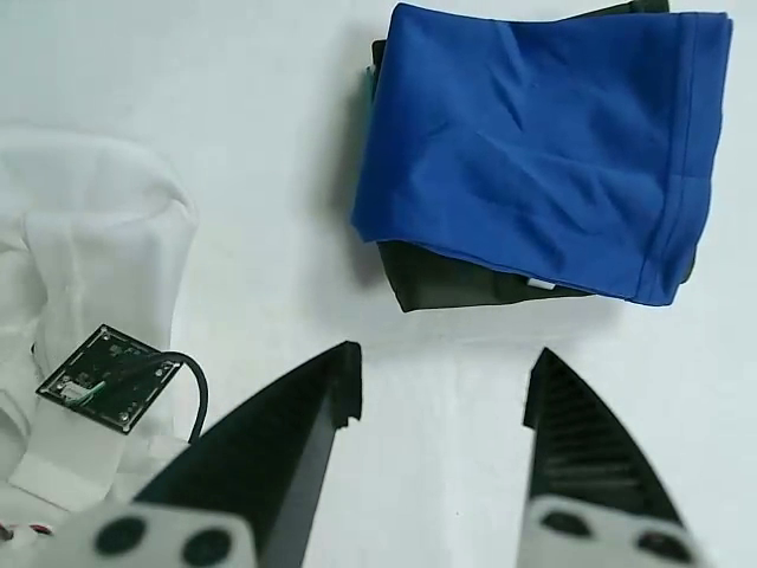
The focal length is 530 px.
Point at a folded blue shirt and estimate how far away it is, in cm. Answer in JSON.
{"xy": [532, 142], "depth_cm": 25.8}
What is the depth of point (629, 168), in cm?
25.3
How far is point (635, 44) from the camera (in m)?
0.261
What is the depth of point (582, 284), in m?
0.252
